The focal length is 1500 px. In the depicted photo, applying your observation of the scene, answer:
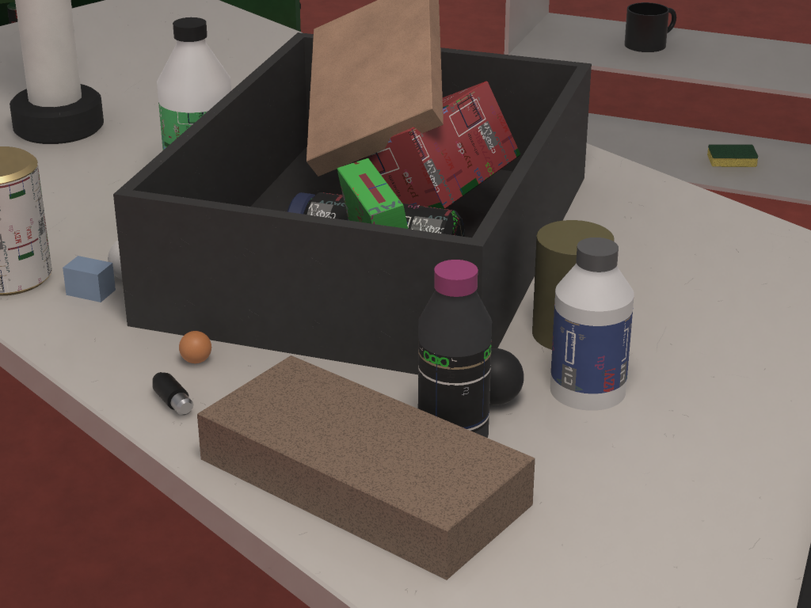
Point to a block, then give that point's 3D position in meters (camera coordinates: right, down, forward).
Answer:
(89, 279), at (-0.267, -0.021, 1.260)

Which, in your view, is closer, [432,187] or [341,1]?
[432,187]

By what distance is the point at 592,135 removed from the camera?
3.142m

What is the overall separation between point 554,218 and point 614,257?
11.23 inches

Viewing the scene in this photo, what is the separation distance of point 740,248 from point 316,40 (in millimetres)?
439

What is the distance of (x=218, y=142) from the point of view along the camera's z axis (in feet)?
4.353

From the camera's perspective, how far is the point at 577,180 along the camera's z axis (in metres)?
1.450

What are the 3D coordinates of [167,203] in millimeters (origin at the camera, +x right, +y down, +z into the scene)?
(-185, -78, 1161)

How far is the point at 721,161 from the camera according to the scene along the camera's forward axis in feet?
9.828

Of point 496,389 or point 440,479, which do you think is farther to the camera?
point 496,389

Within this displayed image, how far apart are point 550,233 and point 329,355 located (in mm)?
200

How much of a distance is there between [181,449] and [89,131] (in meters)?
0.595

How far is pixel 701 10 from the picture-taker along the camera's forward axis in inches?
152.88

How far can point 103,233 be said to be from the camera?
1380 mm

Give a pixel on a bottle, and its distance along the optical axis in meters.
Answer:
[455, 349], 1.031 meters

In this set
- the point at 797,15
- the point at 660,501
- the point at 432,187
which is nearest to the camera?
the point at 660,501

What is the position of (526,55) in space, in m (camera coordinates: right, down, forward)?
(0.238, -0.492, 2.953)

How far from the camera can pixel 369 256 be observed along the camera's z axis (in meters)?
1.128

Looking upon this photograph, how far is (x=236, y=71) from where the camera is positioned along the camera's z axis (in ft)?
5.731
